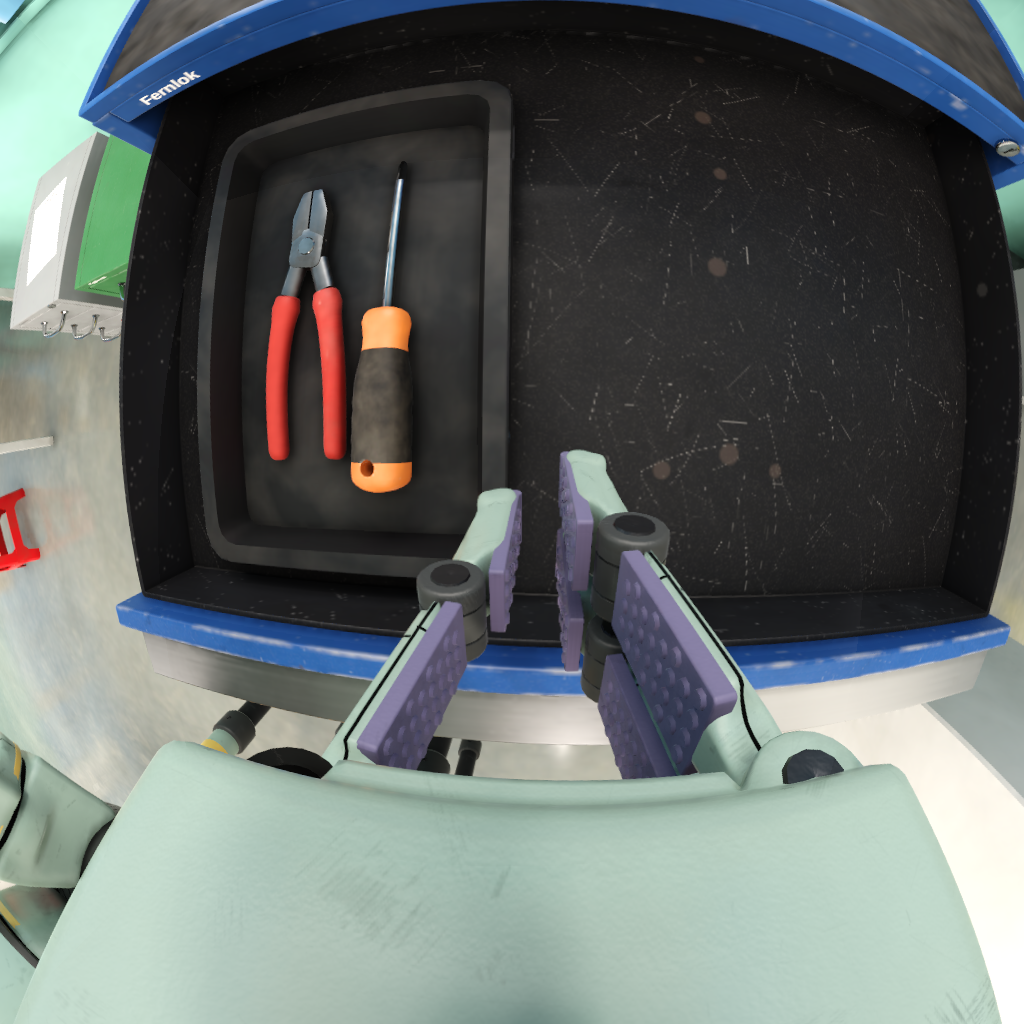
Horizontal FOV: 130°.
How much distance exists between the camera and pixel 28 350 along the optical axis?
1156mm

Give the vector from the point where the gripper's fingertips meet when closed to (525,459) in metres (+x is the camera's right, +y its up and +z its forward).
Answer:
(0.000, 0.038, 0.125)

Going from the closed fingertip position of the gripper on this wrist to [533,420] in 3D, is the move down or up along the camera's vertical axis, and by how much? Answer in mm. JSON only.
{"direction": "up", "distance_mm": 60}

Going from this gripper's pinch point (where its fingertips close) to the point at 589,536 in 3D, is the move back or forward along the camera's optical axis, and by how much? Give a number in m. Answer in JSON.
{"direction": "back", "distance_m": 0.036}

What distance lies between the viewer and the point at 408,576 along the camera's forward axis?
0.800ft

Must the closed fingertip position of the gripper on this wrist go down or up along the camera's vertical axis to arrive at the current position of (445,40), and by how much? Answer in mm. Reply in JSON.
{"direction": "up", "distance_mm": 347}

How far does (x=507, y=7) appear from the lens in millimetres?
164

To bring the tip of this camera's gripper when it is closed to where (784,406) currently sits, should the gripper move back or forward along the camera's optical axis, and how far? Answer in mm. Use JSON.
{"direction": "forward", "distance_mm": 105}

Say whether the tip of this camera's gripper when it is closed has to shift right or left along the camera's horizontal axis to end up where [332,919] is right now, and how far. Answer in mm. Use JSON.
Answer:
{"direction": "left", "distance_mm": 21}

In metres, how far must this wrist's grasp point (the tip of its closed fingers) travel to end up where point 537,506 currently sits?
0.13

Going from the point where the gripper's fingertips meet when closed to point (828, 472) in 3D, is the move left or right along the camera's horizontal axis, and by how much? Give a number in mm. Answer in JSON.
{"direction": "right", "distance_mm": 196}

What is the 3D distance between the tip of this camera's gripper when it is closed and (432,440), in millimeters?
143

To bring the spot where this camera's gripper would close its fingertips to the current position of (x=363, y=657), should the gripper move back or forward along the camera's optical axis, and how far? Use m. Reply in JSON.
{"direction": "forward", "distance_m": 0.073}

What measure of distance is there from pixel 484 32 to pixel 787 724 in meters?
0.49

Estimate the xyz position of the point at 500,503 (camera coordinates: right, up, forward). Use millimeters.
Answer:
(-3, 2, 130)

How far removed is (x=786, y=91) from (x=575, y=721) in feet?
1.46

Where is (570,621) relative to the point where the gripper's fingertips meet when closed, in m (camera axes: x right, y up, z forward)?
(0.006, -0.017, -0.026)

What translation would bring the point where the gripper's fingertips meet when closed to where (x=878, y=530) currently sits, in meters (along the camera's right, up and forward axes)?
(0.250, -0.004, 0.114)

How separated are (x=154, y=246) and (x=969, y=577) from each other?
0.64m

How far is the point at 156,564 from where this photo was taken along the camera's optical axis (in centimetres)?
24.8
